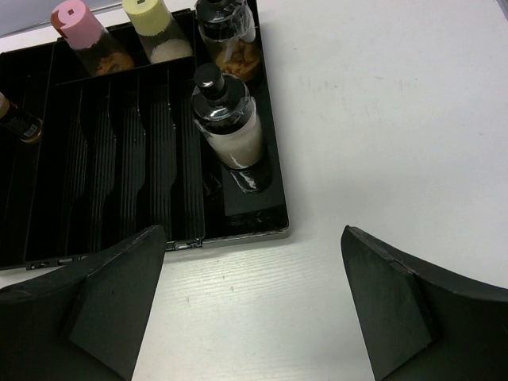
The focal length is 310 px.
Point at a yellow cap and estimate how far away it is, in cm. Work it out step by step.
Position in the image: (151, 17)
Opposite edges: (129, 17), (171, 17)
Size in the image = 171 - 129 = 42 px
True size ≈ 5.0 cm
Distance from the camera = focal length * true size / size in the image = 310 * 5.0 / 42 = 36.9 cm
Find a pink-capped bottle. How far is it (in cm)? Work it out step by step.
Position in the image: (103, 55)
Opposite edges: (76, 52), (104, 28)
Size in the image = sqrt((104 - 76)^2 + (52 - 28)^2) = 37 px
True size ≈ 4.8 cm
Distance from the camera = focal length * true size / size in the image = 310 * 4.8 / 37 = 40.2 cm
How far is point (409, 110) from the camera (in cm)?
38.2
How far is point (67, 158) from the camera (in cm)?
42.7
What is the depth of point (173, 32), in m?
0.400
